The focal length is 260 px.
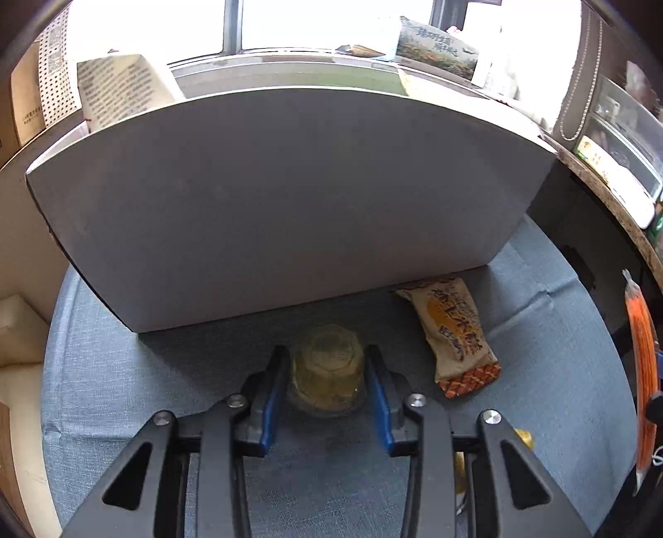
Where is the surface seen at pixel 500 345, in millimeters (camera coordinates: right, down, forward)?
(123, 41, 147)

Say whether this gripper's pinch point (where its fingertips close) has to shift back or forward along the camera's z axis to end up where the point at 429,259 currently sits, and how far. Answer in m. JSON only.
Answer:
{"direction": "forward", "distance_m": 0.023}

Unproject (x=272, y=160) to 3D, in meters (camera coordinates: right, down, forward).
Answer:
(-0.018, -0.042, 0.076)

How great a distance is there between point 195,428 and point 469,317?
0.152 metres

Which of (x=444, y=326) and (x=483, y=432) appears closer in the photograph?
(x=483, y=432)

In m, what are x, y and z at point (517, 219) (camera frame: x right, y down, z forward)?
(0.144, -0.051, 0.148)

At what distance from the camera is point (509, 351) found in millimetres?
144

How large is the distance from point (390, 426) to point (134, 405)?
0.135 metres

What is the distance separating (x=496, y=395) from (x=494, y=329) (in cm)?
5.0

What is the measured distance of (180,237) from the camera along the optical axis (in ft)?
0.285

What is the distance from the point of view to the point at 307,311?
0.493 feet

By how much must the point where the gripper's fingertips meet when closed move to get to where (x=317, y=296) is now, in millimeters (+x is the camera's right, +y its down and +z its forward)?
(-6, -29, 18)

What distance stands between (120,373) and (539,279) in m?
0.358

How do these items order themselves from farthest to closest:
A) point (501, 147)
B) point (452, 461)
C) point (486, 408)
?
point (486, 408), point (501, 147), point (452, 461)

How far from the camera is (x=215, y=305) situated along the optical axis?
128mm

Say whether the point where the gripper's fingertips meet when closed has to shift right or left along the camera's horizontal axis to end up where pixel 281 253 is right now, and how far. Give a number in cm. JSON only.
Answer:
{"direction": "left", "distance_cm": 2.0}

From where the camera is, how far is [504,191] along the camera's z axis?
0.118 meters

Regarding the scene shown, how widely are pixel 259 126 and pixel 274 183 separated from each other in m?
0.023

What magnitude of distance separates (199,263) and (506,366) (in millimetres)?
194

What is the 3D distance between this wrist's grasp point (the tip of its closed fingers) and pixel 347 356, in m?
0.024

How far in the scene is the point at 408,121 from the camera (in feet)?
0.245

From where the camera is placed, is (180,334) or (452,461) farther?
(180,334)

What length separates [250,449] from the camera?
63 mm

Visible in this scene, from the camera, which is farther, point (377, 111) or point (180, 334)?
point (180, 334)

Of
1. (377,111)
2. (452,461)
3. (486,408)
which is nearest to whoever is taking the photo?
(452,461)

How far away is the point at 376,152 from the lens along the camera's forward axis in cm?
8.3

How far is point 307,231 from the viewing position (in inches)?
4.19
